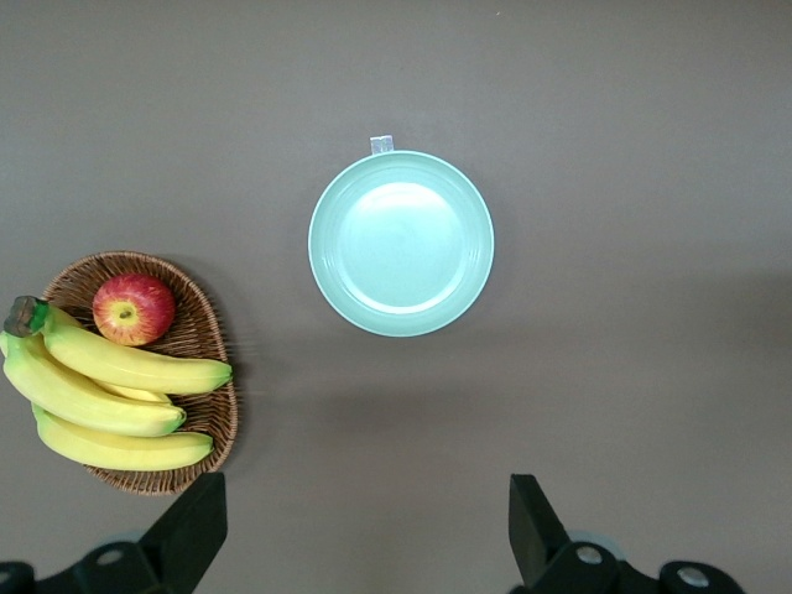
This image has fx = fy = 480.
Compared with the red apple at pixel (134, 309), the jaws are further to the right in the image.
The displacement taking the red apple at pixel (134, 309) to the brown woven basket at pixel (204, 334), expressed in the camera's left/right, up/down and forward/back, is 50 millimetres right, 28 millimetres down and 52 millimetres forward.
